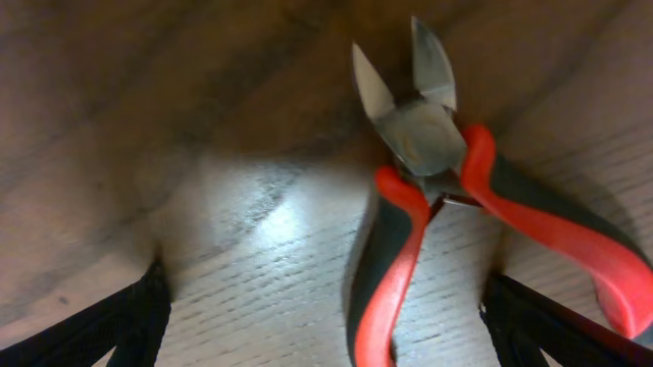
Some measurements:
In the gripper's camera frame, the direction toward the pliers is up.
Measured against the claw, the pliers lies right.
From the lens, the pliers is about 0.064 m away.
